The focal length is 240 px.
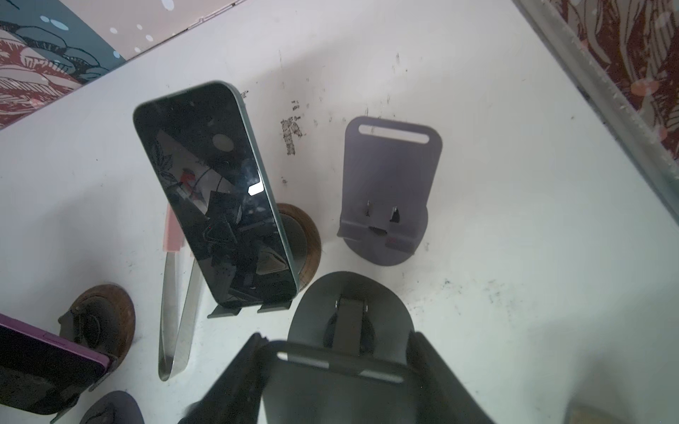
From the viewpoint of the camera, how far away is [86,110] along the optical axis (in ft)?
1.150

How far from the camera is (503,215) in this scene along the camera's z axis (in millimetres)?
220

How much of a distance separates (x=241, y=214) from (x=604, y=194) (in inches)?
11.96

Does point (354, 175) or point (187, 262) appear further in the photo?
point (187, 262)

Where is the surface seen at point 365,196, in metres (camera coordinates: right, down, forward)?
(0.019, -0.008, 0.172)

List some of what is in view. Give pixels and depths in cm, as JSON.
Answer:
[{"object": "empty stand", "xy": [341, 385], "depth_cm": 7.9}]

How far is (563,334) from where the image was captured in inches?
7.60

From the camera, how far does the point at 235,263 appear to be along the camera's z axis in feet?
0.574

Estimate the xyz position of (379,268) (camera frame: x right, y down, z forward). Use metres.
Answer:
(0.040, 0.054, 0.229)

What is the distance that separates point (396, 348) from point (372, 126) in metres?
0.132

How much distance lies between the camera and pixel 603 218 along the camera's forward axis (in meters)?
0.205

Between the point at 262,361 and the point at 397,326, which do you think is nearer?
the point at 262,361

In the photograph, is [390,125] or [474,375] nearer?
[390,125]

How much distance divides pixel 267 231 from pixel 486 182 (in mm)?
205

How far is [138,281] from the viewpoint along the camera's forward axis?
27.4 centimetres

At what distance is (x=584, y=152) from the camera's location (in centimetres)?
21.9

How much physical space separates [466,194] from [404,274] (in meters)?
0.094

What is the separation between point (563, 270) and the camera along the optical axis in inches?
7.98
